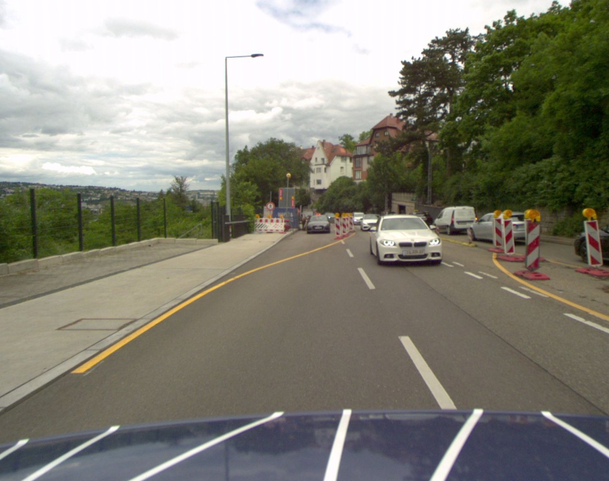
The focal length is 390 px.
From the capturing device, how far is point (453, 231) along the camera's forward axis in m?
22.5

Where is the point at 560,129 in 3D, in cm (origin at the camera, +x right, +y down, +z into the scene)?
(1475, -634, 2031)

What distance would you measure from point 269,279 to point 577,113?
50.5ft

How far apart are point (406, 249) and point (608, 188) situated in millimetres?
10378

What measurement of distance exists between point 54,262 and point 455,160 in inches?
1598

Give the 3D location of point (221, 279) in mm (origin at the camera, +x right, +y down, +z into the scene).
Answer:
(-2031, 959, 10345)

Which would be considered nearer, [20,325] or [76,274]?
[20,325]

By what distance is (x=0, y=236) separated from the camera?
10.6 metres

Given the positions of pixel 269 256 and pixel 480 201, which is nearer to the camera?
pixel 269 256

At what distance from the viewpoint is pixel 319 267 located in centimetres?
1188

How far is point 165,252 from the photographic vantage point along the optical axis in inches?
651

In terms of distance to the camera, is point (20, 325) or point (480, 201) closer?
point (20, 325)

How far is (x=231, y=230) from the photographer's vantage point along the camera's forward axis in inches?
887

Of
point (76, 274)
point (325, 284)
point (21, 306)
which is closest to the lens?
point (21, 306)

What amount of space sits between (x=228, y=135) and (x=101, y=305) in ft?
52.2

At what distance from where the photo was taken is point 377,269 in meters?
10.9

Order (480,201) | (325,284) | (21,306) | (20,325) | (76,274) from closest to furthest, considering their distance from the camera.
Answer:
(20,325) → (21,306) → (325,284) → (76,274) → (480,201)

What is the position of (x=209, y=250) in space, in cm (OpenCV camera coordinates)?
(-391, 39, 1728)

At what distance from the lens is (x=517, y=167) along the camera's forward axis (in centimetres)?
2203

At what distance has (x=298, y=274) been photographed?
10757 millimetres

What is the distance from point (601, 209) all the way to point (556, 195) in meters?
2.64

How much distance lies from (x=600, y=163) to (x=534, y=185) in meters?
4.24

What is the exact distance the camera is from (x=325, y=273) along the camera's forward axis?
10802 mm
